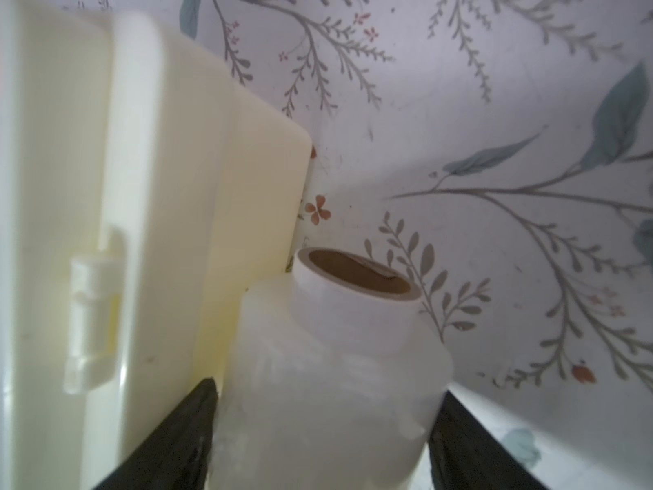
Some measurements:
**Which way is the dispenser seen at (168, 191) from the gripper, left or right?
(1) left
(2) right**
1

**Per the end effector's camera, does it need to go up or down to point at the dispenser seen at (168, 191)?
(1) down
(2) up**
2

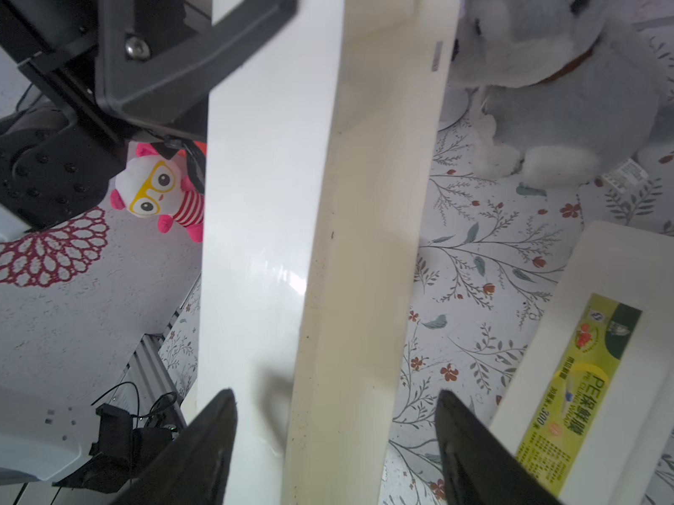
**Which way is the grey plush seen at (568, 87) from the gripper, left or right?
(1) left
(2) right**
2

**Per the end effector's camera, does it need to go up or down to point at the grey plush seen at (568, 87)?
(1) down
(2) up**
2

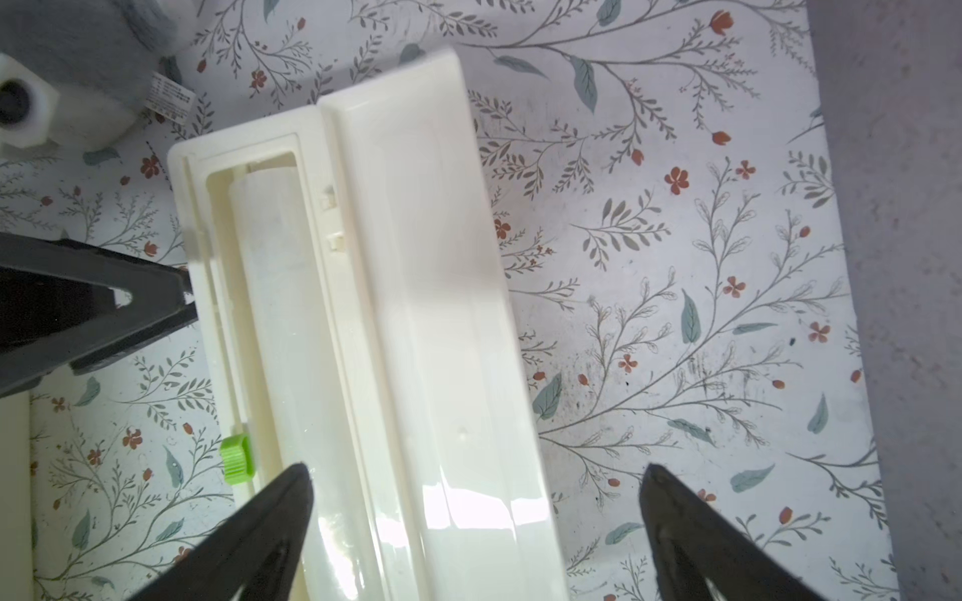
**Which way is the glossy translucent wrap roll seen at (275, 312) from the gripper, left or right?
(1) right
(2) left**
2

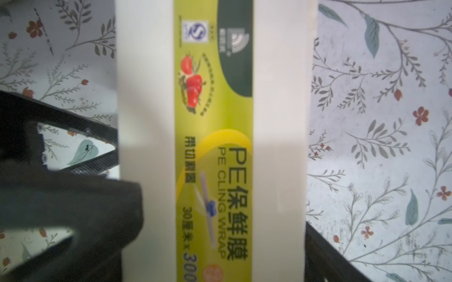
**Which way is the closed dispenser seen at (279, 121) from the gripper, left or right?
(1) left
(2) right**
2

